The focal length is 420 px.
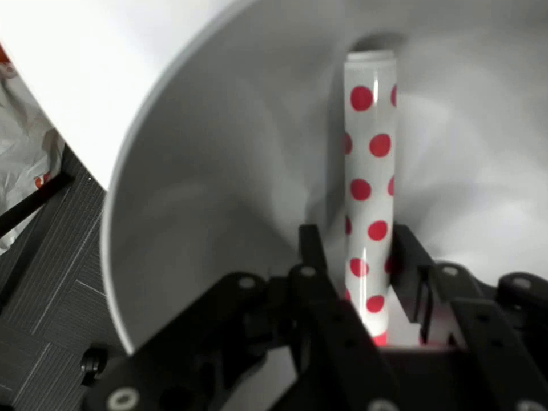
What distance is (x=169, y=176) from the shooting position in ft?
0.354

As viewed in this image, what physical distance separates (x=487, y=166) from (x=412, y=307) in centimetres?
6.8

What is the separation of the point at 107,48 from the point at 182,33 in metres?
0.029

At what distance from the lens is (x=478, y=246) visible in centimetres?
17.8

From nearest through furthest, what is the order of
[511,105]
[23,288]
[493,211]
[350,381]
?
[350,381]
[511,105]
[493,211]
[23,288]

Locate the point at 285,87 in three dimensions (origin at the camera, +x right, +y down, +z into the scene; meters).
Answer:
(0.003, -0.035, 0.125)

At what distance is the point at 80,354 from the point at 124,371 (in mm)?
1288

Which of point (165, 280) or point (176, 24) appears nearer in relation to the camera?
point (165, 280)

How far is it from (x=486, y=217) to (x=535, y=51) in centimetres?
7.1

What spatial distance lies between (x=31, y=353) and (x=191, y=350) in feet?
4.414

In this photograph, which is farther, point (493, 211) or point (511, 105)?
point (493, 211)

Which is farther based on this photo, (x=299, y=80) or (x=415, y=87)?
(x=415, y=87)

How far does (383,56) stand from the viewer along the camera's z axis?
128mm

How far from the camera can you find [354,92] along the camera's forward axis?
0.439 feet

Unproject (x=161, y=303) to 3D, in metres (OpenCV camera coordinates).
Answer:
(-0.033, 0.029, 0.124)

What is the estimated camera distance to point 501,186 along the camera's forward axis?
167 mm

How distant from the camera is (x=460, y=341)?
0.092m

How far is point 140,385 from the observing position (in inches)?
3.28

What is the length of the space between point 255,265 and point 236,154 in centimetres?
5.0

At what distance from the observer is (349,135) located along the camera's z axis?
0.462ft

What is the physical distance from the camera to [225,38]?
0.084m

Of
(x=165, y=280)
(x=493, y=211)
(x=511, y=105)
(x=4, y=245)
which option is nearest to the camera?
(x=165, y=280)

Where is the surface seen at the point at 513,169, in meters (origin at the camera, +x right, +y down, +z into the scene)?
(0.093, -0.014, 0.163)
